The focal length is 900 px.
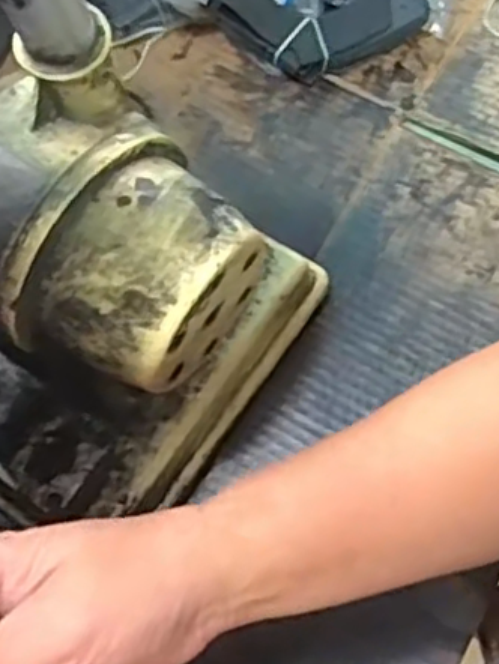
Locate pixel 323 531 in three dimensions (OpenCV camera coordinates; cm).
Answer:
(3.1, 7.8, 37.4)

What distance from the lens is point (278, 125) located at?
2.096ft

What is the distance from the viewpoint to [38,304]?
1.390ft

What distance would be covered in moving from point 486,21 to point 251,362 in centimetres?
32.7

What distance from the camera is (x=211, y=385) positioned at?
531mm

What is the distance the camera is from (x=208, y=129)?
0.64 metres

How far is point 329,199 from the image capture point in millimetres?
619

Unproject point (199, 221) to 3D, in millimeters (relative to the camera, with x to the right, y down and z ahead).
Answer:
(-22, -51, 416)

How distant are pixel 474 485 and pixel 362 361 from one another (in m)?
0.20

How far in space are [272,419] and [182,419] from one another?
74 mm

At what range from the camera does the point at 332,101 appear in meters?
0.64

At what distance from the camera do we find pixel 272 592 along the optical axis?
37.8cm

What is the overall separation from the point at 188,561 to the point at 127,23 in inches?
16.97

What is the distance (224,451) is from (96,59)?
0.885 ft

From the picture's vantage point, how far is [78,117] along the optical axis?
16.41 inches

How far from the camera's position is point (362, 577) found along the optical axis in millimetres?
387

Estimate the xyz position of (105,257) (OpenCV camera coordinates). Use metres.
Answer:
(-0.062, -0.034, 0.406)

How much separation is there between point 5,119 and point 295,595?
24.2 centimetres
